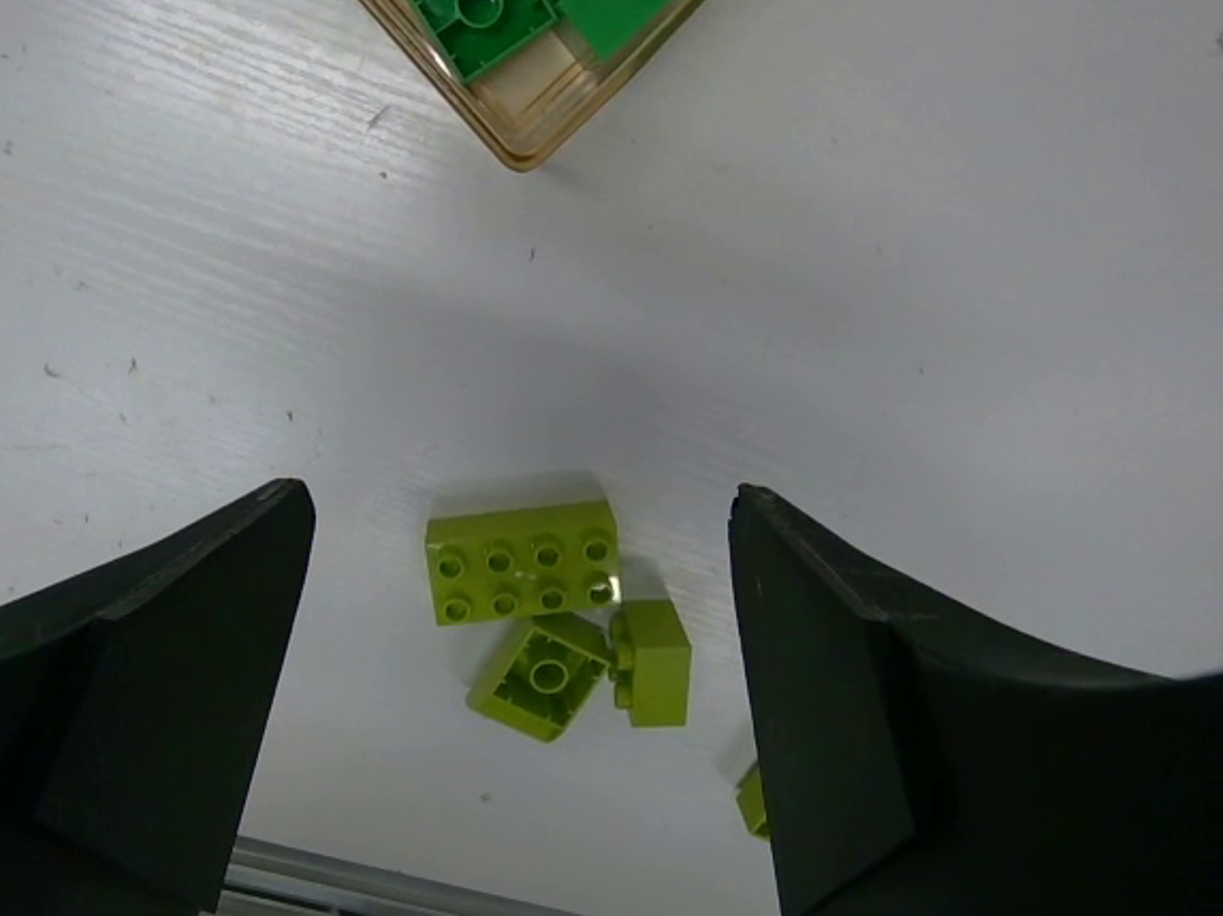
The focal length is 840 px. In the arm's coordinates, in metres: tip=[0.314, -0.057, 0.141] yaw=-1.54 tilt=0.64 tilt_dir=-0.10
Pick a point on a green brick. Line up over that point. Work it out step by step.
Green brick: at (504, 564)
Going straight down, the gripper lands at: (483, 362)
Error right in the picture ~ 0.005 m
Error up in the picture ~ -0.064 m
Picture right, in the arm's axes = (cos(yaw), sin(yaw)) = (cos(-1.54), sin(-1.54)) = (0.031, -1.000)
Picture up, in the arm's axes = (-sin(yaw), cos(yaw)) = (1.000, 0.031)
Move = error right * picture right + error up * picture up = 0.005 * (0.031, -1.000) + (-0.064) * (1.000, 0.031) = (-0.064, -0.007) m
New position = tip + move = (0.314, -0.057) + (-0.064, -0.007) = (0.250, -0.064) m
Length of the move = sqrt((-0.064)**2 + (-0.007)**2) = 0.064 m
Lined up to begin with (within 0.02 m)? 0.064 >= 0.02, so no
